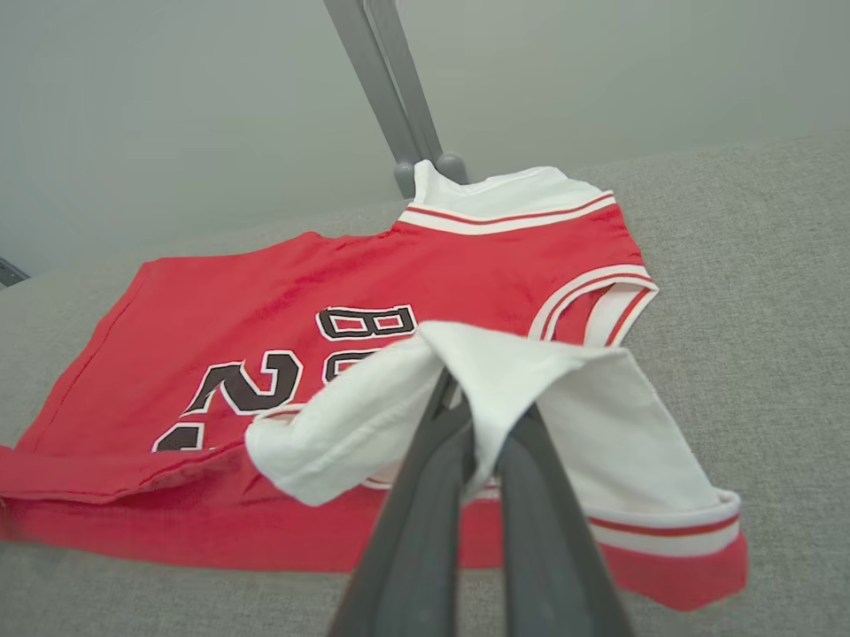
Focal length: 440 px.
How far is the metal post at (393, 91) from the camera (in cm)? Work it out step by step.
Physical span ≈ 7.6 cm
Edges: (368, 102), (420, 81)
Span in the image = √((420 - 368)² + (102 - 81)²) = 56 px
Depth = focal length × physical span / span in the image = 440 × 7.6 / 56 = 59.7 cm
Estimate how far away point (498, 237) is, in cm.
30.3
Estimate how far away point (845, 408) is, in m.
0.190
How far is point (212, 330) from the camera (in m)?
0.318
